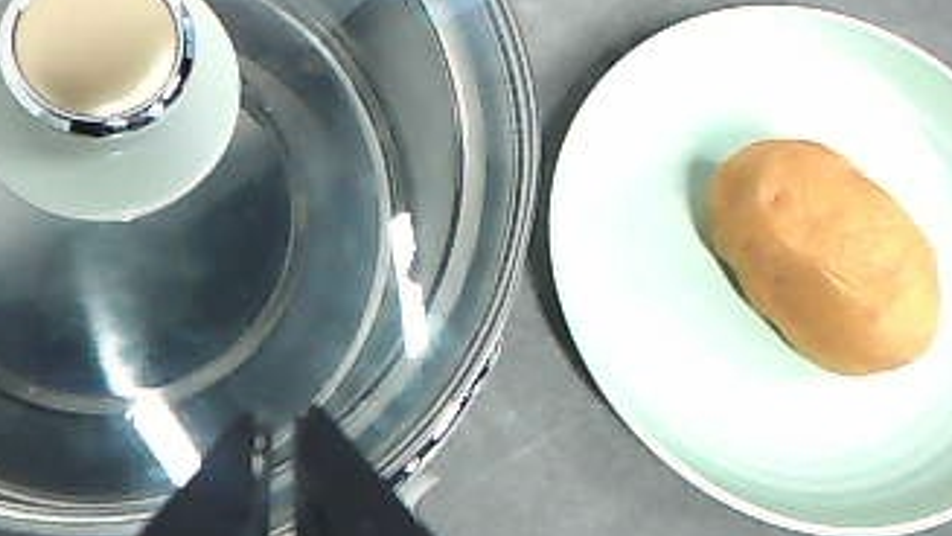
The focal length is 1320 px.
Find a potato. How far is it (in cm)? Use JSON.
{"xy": [816, 240], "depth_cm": 47.1}
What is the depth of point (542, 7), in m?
0.55
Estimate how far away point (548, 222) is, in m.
0.51
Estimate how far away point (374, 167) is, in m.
0.47
